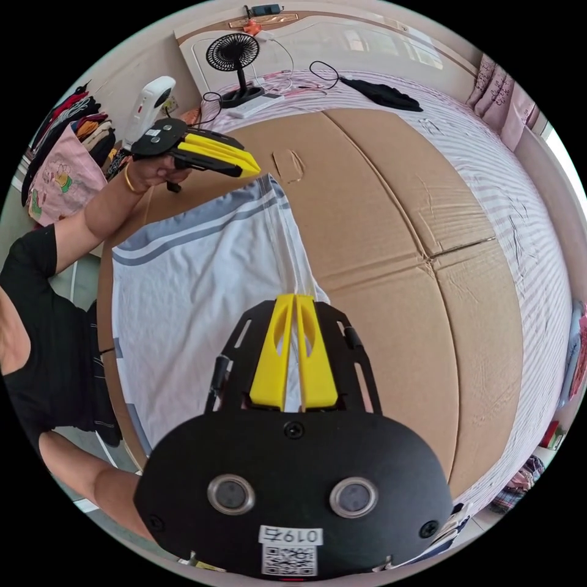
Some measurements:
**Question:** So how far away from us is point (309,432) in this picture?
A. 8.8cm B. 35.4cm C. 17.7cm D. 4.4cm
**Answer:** D

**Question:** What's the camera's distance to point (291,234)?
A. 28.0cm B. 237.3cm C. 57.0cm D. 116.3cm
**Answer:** A

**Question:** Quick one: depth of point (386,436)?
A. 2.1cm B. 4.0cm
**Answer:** B

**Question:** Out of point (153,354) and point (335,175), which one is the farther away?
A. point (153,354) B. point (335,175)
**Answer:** B

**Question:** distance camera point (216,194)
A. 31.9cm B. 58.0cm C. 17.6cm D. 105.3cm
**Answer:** A

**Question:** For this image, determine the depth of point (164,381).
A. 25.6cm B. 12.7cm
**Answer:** A

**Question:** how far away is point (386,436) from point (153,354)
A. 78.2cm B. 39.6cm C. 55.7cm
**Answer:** B

